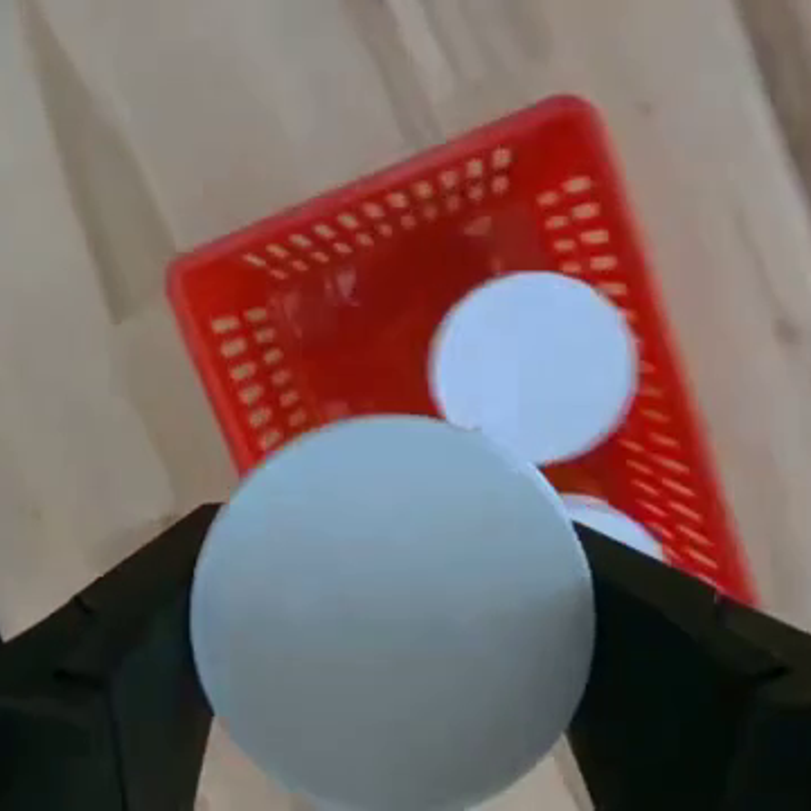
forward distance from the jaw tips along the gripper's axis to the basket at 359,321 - 13.8 cm
